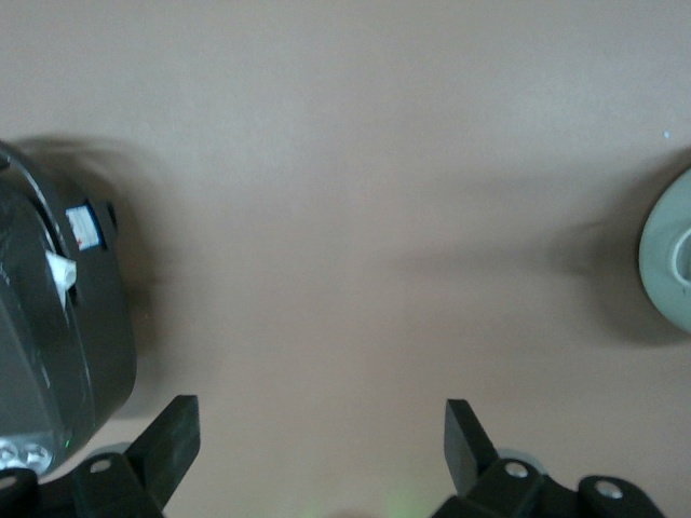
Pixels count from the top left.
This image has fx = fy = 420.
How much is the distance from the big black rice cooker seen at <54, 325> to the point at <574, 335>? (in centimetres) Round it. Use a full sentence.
Going straight from the big black rice cooker seen at <54, 325> to the point at <574, 335> covers 64 centimeters.
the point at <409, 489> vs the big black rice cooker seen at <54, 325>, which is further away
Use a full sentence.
Measured from the camera, the farther of the point at <409, 489> and the big black rice cooker seen at <54, 325> is the point at <409, 489>.
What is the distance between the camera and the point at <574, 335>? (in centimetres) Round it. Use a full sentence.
As far as I can tell, the point at <574, 335> is 58 centimeters from the camera.
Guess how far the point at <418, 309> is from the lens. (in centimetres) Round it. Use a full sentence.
From the viewpoint of this photo, the point at <418, 309> is 58 centimeters away.
